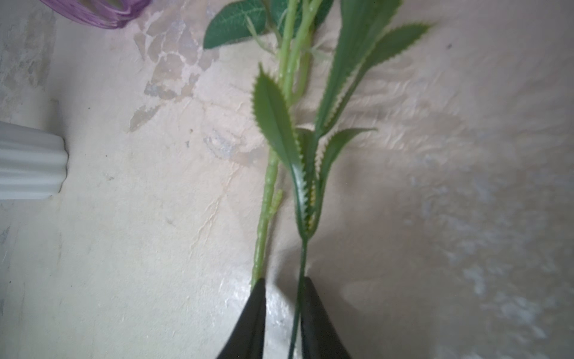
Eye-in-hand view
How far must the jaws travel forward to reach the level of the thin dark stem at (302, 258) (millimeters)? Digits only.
5
